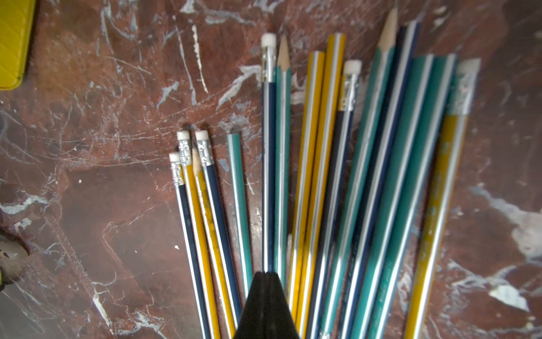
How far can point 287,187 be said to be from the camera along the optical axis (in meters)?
0.11

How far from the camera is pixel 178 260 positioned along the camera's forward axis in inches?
5.91

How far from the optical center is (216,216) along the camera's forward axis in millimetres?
123

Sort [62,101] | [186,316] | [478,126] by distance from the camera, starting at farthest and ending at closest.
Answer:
[186,316], [62,101], [478,126]

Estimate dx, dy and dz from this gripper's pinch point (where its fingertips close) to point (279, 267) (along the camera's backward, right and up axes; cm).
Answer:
(-2.3, 0.8, -0.5)

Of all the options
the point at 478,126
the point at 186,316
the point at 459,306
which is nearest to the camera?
the point at 478,126

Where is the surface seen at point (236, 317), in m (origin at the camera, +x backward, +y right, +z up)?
(-0.142, -0.021, -0.102)

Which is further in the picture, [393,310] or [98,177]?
[98,177]

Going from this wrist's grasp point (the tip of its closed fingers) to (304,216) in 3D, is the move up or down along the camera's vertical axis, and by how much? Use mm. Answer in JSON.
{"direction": "up", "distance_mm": 27}

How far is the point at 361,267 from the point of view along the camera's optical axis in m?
0.10

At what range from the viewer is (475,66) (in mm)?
72

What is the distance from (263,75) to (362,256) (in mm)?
102

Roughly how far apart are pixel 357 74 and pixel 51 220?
0.923 feet

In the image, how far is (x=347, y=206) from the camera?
98mm

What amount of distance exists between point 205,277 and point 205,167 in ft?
0.26

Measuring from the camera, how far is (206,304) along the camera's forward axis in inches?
5.71

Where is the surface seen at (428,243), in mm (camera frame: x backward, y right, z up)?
(-92, 79, -33)

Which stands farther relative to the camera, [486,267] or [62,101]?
[62,101]

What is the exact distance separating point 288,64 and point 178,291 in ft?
0.58

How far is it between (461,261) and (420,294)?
0.082 feet

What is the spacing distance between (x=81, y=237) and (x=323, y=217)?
0.22 meters

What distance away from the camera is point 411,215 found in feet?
0.29

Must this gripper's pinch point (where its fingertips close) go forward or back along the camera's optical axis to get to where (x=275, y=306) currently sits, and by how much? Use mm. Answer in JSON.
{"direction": "back", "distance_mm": 25}

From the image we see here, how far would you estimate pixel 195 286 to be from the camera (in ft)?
0.47

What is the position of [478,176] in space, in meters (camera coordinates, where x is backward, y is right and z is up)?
(-0.085, 0.095, -0.003)

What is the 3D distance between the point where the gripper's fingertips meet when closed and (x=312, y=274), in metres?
0.03

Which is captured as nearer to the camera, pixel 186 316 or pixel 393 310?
pixel 393 310
